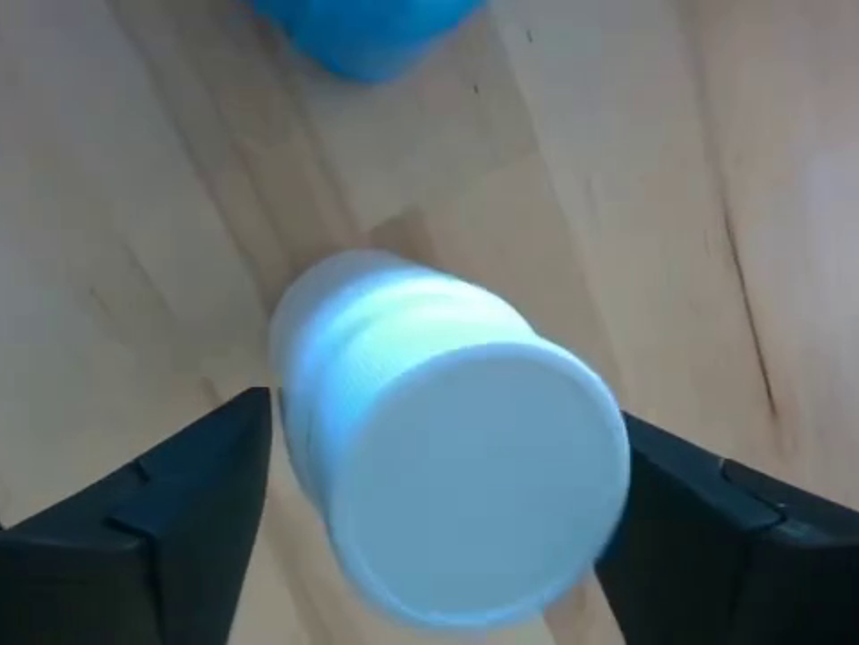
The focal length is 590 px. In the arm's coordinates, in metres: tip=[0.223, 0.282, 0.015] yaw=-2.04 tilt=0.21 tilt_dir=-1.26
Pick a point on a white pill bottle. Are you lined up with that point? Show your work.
White pill bottle: at (417, 395)
Going straight down, the gripper lands at: (426, 421)
Error right in the image ≈ -0.011 m
Error up in the image ≈ 0.019 m
Image right, in the arm's axes = (cos(yaw), sin(yaw)) = (cos(-2.04), sin(-2.04)) = (-0.452, -0.892)
Image up, in the arm's axes = (-sin(yaw), cos(yaw)) = (0.892, -0.452)
Move = error right × image right + error up × image up = -0.011 × (-0.452, -0.892) + 0.019 × (0.892, -0.452) = (0.022, 0.001) m
New position = tip + move = (0.223, 0.282) + (0.022, 0.001) = (0.245, 0.283) m
Length of the move = √(0.022² + 0.001²) = 0.022 m
Lined up (within 0.02 m)? 0.022 ≥ 0.02, so no
